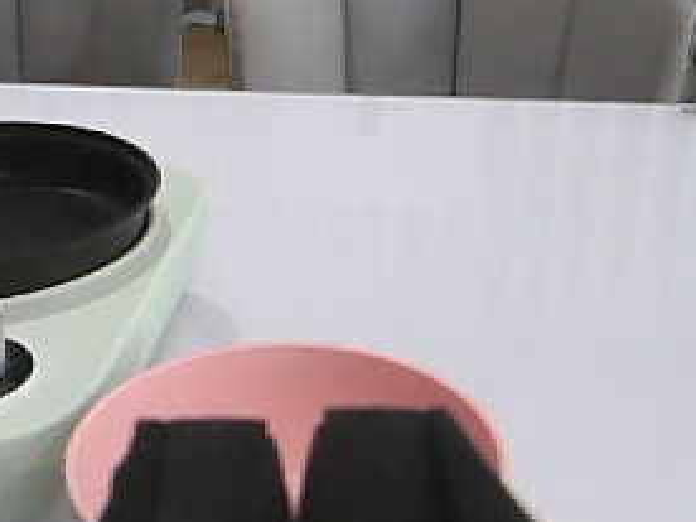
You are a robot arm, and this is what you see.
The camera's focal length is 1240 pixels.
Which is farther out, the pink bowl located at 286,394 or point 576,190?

point 576,190

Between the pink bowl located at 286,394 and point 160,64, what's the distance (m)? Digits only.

1.363

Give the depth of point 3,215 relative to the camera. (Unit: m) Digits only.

0.550

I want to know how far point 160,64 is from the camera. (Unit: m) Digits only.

1.734

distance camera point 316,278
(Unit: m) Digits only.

0.630

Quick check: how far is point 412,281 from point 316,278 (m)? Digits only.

0.048

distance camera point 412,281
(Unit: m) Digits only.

0.630

